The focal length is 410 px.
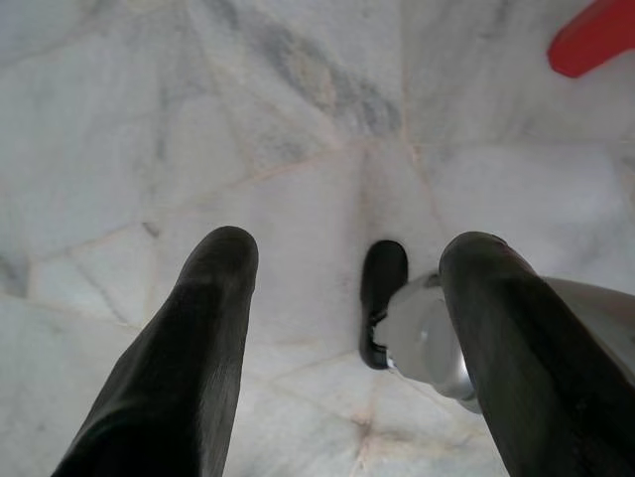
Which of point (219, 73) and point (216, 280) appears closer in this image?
point (216, 280)

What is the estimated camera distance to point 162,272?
65.0cm

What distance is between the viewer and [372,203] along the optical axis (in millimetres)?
642

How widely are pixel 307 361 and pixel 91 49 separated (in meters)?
0.62

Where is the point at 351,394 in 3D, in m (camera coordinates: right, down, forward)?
(0.047, 0.253, 0.639)

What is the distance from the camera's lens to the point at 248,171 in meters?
0.65

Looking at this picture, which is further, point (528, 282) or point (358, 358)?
point (358, 358)

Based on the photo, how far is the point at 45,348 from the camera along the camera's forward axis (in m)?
0.66

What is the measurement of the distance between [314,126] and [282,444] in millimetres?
512

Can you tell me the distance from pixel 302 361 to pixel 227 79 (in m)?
0.47

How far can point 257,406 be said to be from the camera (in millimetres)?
643

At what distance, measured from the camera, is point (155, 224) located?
651 mm

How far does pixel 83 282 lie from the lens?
2.146 feet

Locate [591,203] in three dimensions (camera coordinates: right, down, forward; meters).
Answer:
(0.434, -0.051, 0.643)

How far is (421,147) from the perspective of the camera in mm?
643

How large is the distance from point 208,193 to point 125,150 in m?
0.16

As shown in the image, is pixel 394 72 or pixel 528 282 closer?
pixel 528 282

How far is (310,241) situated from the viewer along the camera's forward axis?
0.64 m

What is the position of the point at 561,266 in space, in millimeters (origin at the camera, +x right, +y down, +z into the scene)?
(383, 51, 641)

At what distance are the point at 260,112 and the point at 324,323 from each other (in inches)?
13.88

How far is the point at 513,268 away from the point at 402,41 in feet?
2.15
